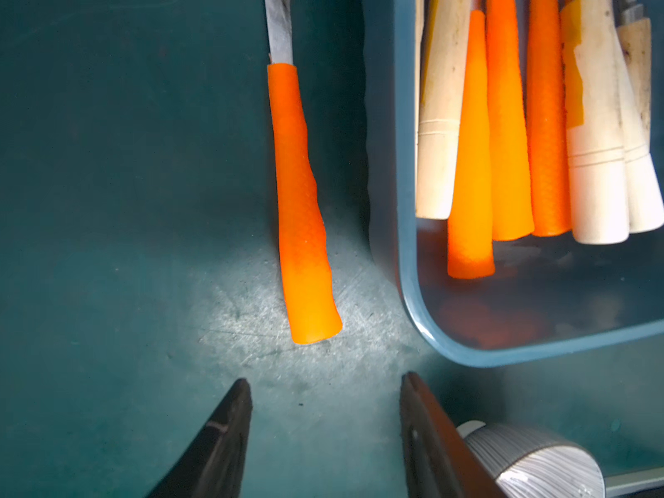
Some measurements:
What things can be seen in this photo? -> A bin of tools with orange and pale handles, one more orange-handled tool outside it, a ridged silvery cylinder, and two dark gripper fingers, all over a dark green surface.
Let me know the depth of the point at (477, 262). Report lengths in cm. Leave out the unit. -> 17.4
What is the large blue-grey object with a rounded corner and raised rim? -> An open bin or tray
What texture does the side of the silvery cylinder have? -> Fine ridges
Can you tell how far the point located at (300, 207) is from the camera? Report lengths in cm. Leave out the unit. -> 15.4
How far does the point at (252, 260) lie from the point of view of this shot? Report lengths in cm. Leave out the unit. -> 16.4
I'd like the distance from the camera to the box located at (405, 258). Report lengths in cm. Leave out the unit. -> 10.9
